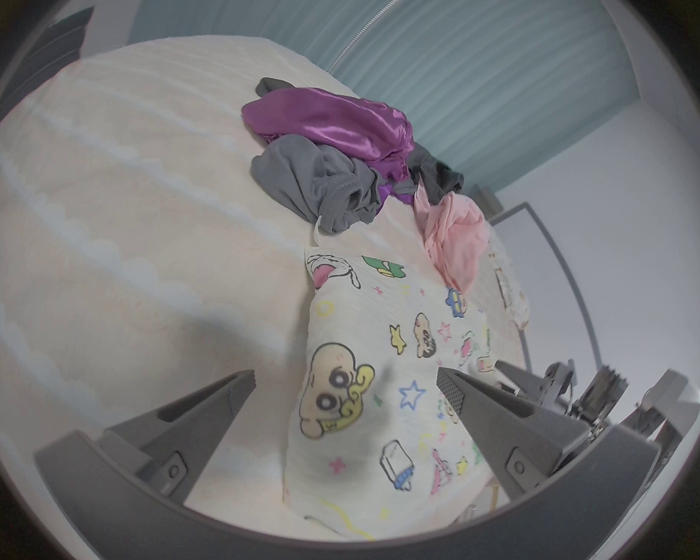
Looking at pixel 508,297 and pixel 266,411, the one further back is pixel 508,297.
Looking at pixel 403,243 and pixel 261,175, the one further back is pixel 403,243.
Looking through the camera, pixel 391,113 is about 0.21 meters away.
The extra depth of pixel 415,179 over pixel 241,344 is 0.28 meters.
